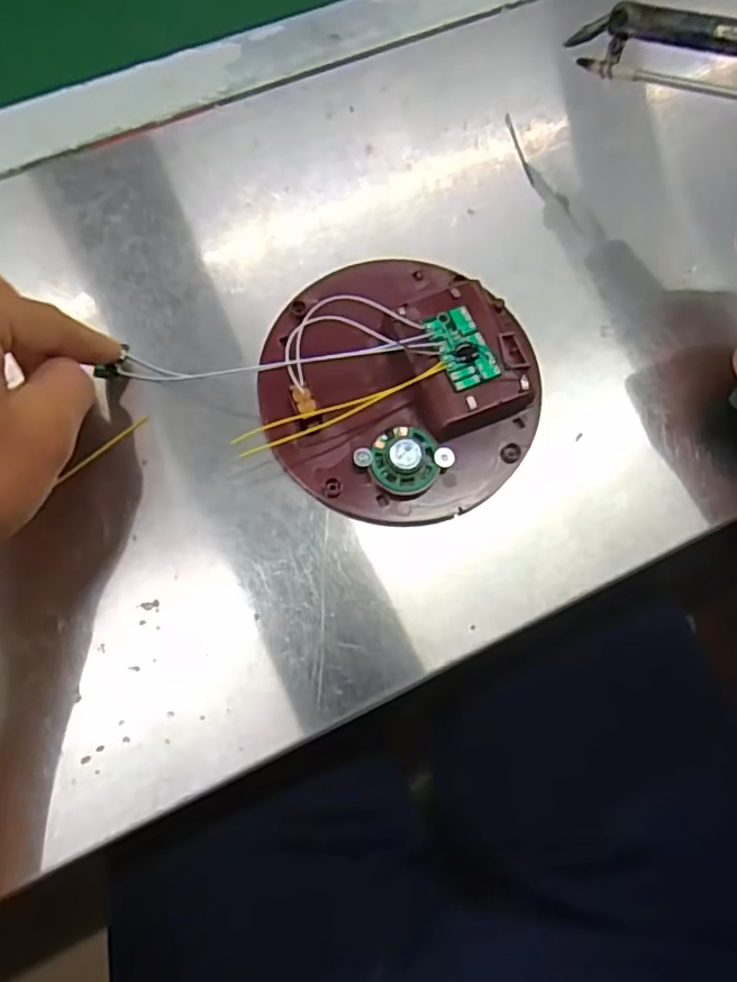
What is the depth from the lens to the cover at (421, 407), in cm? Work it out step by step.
Opposite edges: (256, 388), (541, 388)
Physical size across the line of sight: about 12.2 cm
Size in pixels = 541 - 256 = 285 px
Focal length: about 660 px
Distance = focal length * physical size / size in pixels = 660 * 12.2 / 285 = 28.3 cm
